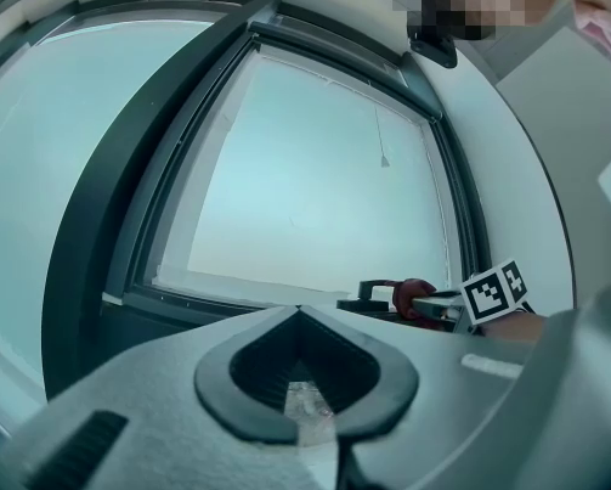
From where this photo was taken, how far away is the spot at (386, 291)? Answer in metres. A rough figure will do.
0.42
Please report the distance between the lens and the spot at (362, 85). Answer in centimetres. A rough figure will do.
50
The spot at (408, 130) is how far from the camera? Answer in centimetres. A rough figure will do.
61
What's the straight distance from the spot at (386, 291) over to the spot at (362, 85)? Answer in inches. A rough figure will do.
27
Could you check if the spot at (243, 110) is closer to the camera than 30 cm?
No.
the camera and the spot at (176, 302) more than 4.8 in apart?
Yes.
